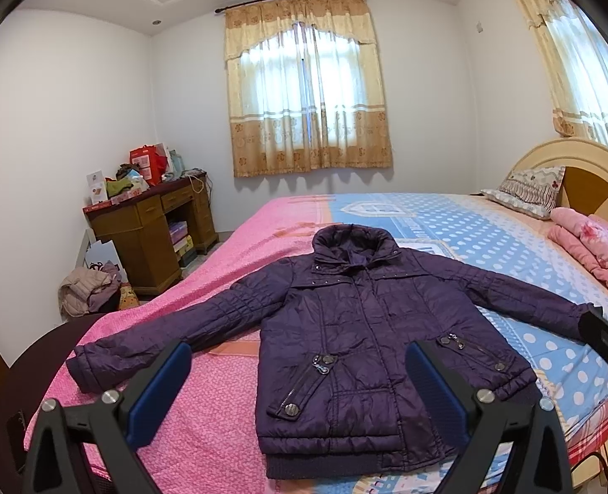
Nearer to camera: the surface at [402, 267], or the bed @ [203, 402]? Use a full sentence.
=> Weighing the surface at [402, 267] against the bed @ [203, 402] for camera distance, the nearer is the bed @ [203, 402].
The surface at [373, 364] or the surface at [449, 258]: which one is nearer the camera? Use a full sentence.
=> Of the surface at [373, 364] and the surface at [449, 258], the lower depth value goes to the surface at [373, 364].
